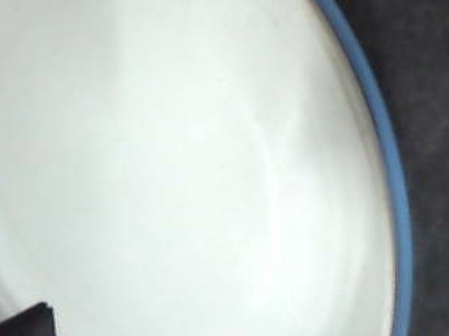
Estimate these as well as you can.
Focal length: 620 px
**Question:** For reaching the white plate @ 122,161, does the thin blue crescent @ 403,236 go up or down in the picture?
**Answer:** up

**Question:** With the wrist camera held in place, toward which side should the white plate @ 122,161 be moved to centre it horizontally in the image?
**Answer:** right

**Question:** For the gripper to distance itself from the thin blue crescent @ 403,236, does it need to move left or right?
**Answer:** left

